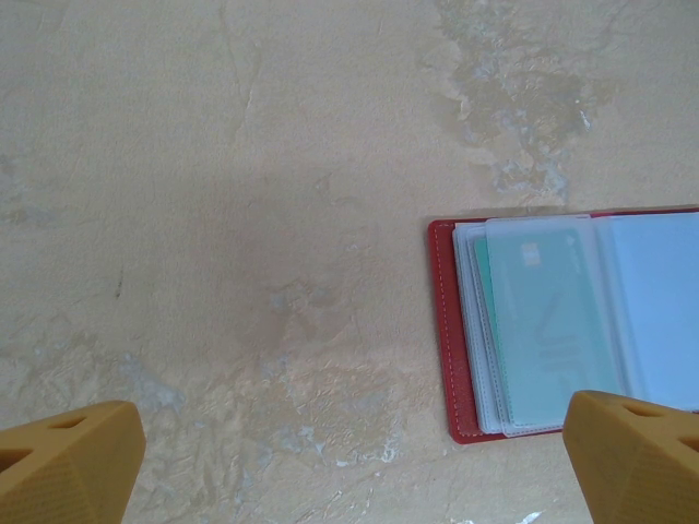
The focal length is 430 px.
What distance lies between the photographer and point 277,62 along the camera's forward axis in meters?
0.228

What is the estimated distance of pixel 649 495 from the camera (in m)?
0.069

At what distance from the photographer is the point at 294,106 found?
0.733 ft

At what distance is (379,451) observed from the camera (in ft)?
0.624

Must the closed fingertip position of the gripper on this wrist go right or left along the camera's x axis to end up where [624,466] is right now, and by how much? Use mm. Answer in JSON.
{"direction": "right", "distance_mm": 49}

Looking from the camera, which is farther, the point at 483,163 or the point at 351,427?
the point at 483,163

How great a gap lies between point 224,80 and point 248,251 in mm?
94

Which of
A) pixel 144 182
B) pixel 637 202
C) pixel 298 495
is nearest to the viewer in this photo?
pixel 298 495

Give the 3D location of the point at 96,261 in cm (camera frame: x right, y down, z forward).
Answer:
(-11.6, 0.1, 19.7)

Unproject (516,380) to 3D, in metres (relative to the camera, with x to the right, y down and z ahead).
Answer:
(0.077, 0.055, 0.191)

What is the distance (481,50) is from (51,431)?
259mm

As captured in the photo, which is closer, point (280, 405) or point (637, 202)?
point (280, 405)

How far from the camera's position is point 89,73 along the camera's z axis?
217 millimetres

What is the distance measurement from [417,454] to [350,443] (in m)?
0.031

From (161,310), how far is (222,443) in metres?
0.066

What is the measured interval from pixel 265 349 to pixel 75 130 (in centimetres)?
14.5

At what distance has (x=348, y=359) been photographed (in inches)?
7.79

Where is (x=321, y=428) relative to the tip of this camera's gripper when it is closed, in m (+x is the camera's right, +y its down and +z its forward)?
(-0.011, 0.042, 0.097)

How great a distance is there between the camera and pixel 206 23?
23.0 centimetres

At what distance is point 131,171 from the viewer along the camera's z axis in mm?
208

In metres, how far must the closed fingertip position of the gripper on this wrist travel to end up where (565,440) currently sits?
0.049

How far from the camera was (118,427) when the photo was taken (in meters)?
0.086

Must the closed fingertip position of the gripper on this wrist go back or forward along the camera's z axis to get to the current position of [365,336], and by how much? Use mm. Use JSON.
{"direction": "forward", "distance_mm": 107}

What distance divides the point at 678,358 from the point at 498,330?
95mm

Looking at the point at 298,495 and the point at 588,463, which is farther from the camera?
the point at 298,495

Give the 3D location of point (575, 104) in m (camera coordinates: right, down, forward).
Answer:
(0.130, -0.088, 0.239)

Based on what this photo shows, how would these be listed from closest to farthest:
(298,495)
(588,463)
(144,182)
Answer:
(588,463), (298,495), (144,182)
